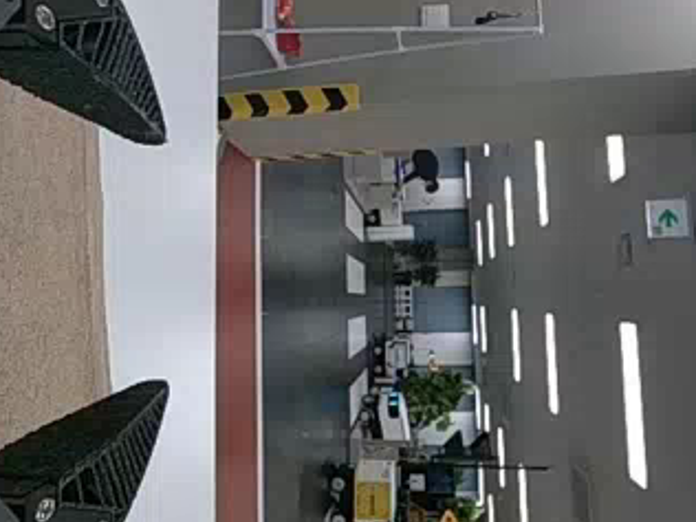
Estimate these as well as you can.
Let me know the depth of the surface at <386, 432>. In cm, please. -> 693.3
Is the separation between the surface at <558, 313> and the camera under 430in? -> yes
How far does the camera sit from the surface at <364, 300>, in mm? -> 8450
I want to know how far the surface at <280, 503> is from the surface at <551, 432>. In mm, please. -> 4325
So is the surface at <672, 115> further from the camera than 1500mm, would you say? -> yes
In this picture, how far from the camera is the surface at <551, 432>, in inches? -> 248.7
